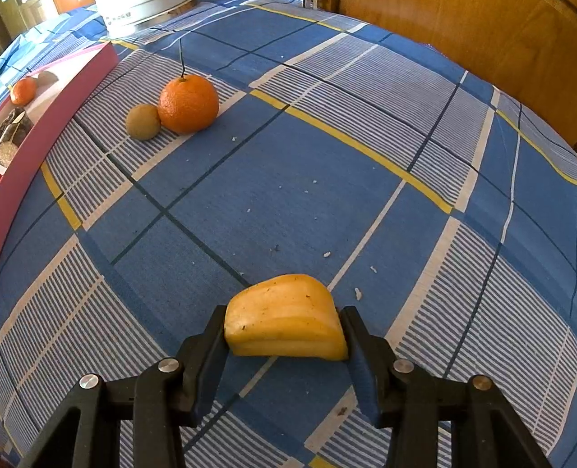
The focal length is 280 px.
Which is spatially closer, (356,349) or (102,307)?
(356,349)

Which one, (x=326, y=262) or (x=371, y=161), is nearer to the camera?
(x=326, y=262)

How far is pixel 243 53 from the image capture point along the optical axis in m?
0.21

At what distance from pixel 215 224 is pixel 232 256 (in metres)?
0.02

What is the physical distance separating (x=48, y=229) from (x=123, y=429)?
5.30 inches

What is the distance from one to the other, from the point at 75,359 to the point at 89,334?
18mm

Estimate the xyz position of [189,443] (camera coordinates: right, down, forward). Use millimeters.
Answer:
(-45, 95, 94)

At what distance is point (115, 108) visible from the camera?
183 mm

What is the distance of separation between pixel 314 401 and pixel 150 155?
0.17 metres

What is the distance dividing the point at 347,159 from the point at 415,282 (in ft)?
0.27

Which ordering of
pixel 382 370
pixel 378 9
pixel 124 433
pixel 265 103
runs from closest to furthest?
pixel 382 370 < pixel 124 433 < pixel 265 103 < pixel 378 9

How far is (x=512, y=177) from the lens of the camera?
6.45 inches

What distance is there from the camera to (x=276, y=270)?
0.13 metres

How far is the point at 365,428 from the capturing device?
0.327ft

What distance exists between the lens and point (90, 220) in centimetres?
14.0

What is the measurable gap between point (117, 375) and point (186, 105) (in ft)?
0.51

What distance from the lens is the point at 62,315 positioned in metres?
0.11

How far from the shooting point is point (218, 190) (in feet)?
0.50

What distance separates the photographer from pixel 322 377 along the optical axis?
111 mm

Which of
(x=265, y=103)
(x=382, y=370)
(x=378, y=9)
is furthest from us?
(x=378, y=9)

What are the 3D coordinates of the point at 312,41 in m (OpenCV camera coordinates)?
(0.025, -0.194, 0.229)

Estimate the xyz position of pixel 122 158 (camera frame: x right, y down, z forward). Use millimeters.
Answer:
(-113, -52, 161)

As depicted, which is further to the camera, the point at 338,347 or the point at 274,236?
the point at 274,236
